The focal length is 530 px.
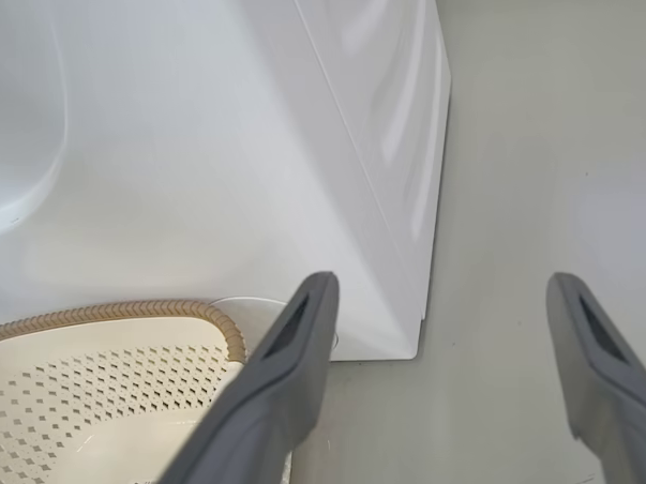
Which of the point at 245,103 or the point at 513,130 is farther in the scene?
the point at 513,130

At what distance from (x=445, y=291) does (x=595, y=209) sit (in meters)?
0.163

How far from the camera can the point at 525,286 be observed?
0.437m

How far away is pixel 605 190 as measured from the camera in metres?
0.464

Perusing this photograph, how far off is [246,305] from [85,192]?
12.9 cm

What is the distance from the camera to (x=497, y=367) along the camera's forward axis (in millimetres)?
406

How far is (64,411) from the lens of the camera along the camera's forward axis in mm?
516

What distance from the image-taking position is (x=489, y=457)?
37.0 centimetres

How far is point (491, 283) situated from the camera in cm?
45.6

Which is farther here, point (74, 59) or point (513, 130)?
point (513, 130)

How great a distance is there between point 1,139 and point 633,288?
455 mm

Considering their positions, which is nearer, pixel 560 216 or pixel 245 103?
pixel 245 103

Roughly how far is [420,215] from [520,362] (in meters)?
0.150

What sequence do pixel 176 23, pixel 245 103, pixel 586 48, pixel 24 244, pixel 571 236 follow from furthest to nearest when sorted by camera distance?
pixel 586 48
pixel 571 236
pixel 24 244
pixel 245 103
pixel 176 23

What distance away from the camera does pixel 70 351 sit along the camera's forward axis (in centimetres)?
46.6

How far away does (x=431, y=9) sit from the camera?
54.2 cm

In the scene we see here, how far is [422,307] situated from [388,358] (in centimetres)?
5.3

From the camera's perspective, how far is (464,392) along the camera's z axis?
40.6cm

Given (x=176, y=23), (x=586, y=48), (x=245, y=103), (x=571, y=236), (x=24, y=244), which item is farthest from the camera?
(x=586, y=48)

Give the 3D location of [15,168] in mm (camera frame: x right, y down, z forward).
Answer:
(-181, -45, 350)

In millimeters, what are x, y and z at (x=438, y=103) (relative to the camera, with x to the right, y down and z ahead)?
(129, -154, 559)

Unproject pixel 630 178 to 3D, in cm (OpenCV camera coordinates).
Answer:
(30.0, -6.1, 46.2)

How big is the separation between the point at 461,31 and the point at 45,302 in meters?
0.594
